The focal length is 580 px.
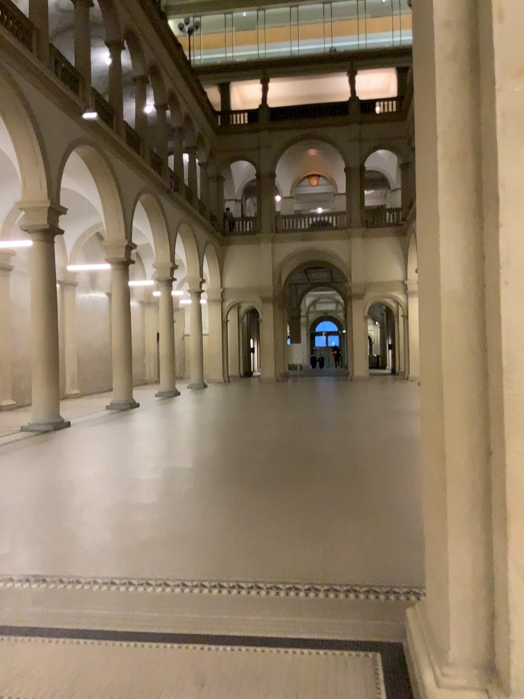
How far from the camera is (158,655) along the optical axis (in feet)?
9.82

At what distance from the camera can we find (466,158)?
2.27m

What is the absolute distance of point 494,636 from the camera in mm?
2189

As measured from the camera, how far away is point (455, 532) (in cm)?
232

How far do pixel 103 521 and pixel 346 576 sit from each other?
7.21 ft

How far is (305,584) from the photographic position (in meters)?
3.84

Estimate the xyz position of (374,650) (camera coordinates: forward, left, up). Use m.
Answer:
(3.00, -0.58, -1.59)

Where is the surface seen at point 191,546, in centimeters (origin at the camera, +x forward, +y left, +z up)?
(456, 55, -160)

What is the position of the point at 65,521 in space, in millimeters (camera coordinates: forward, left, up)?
(4969, 1672, -1537)

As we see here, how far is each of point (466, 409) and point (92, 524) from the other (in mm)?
3691

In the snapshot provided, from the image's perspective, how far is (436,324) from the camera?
2424 millimetres

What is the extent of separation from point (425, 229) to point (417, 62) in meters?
0.84

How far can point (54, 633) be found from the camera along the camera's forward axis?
3246 mm

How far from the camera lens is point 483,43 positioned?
84.3 inches

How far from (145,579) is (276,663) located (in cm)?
143

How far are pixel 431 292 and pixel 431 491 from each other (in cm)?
85

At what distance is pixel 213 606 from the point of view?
3.56 meters
